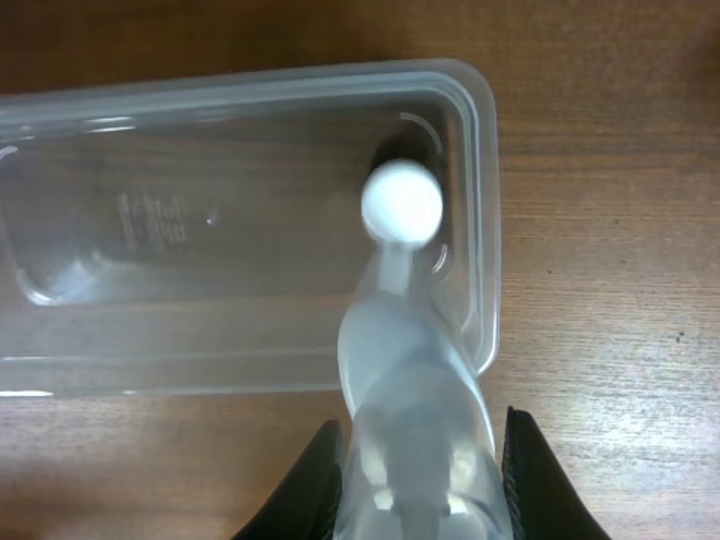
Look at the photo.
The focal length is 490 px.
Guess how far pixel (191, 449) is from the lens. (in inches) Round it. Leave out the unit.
14

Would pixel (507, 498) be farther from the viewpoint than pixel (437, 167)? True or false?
False.

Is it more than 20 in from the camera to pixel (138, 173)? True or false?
False.

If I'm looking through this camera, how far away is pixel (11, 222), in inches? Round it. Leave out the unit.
13

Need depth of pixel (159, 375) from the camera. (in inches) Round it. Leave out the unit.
14

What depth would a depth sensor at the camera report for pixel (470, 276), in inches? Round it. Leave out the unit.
12

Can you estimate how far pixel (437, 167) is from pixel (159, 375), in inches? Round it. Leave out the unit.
9

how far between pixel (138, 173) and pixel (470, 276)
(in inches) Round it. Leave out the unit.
8

